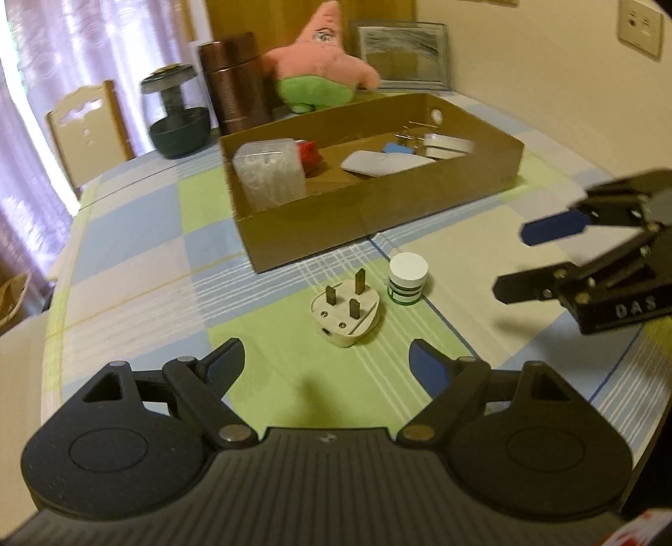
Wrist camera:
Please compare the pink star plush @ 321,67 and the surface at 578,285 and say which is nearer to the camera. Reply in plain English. I'd say the surface at 578,285.
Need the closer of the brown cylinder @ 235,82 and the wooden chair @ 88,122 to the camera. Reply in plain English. Going with the brown cylinder.
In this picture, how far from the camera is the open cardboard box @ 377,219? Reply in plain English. It's 29.2 cm away.
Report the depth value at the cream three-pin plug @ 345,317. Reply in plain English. 22.6 cm.
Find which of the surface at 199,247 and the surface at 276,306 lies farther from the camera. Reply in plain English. the surface at 199,247
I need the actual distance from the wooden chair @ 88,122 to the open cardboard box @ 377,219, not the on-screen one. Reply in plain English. That's roughly 117.3 cm.
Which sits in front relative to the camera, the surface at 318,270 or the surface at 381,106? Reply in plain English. The surface at 318,270 is nearer the lens.
